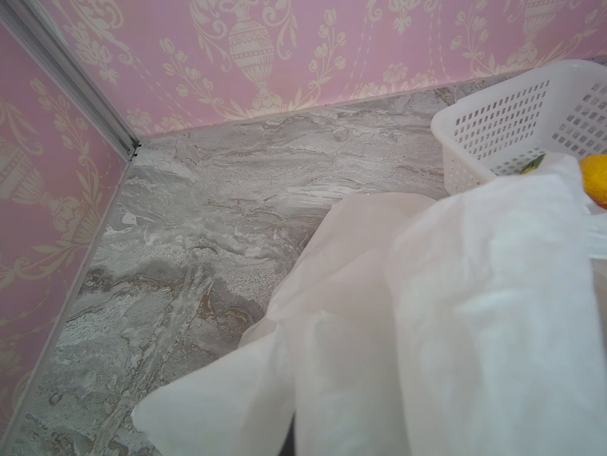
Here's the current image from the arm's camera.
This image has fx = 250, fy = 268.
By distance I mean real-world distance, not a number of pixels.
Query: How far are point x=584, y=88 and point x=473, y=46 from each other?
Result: Point x=584, y=88 and point x=473, y=46 are 24.2 centimetres apart.
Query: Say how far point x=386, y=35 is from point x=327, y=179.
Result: The actual distance between point x=386, y=35 and point x=327, y=179 is close to 29.6 centimetres.
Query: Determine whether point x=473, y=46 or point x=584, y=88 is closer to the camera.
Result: Between point x=473, y=46 and point x=584, y=88, the one that comes first in depth is point x=584, y=88.
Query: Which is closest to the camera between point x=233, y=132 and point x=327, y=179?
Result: Between point x=233, y=132 and point x=327, y=179, the lens is nearest to point x=327, y=179.
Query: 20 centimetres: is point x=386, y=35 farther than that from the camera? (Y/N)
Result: Y.
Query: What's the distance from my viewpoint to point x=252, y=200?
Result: The range from the camera to point x=252, y=200 is 43.2 centimetres.
